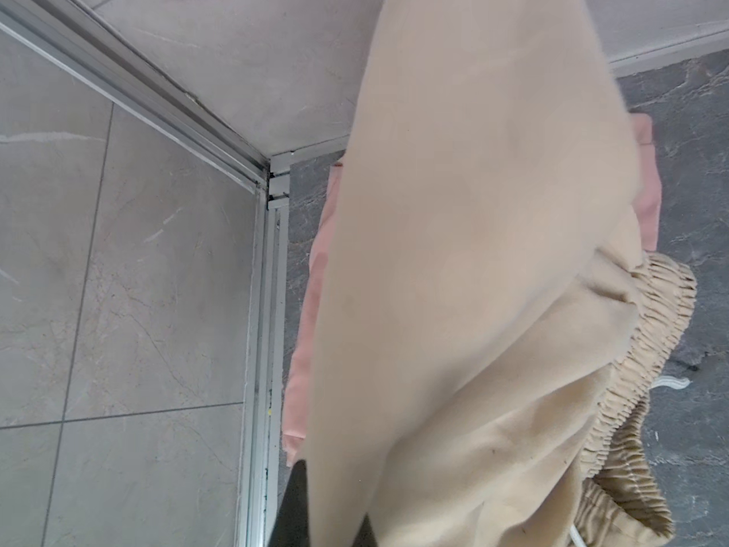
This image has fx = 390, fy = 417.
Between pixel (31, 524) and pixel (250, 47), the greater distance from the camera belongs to pixel (250, 47).
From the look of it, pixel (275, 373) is 0.45 metres from the camera.
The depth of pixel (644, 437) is 0.29 metres.
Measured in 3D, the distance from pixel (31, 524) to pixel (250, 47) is 0.39 metres.
